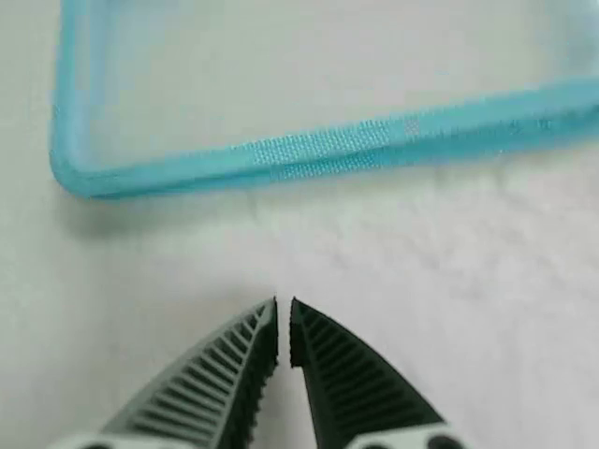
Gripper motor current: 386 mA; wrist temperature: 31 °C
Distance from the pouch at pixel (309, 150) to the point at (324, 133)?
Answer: About 9 mm, straight-line.
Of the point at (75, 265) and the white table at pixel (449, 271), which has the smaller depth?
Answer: The nearer one is the white table at pixel (449, 271).
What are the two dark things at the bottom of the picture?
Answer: Ribbed gripper fingers
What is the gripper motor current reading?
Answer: 386 mA
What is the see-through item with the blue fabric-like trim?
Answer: It looks like a clear pouch or case with a blue edge.
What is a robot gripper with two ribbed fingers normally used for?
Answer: It is used for grasping and holding objects.
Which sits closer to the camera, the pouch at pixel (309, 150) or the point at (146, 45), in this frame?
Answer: The pouch at pixel (309, 150) is closer.
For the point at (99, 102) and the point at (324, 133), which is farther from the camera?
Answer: The point at (99, 102), I'd say.
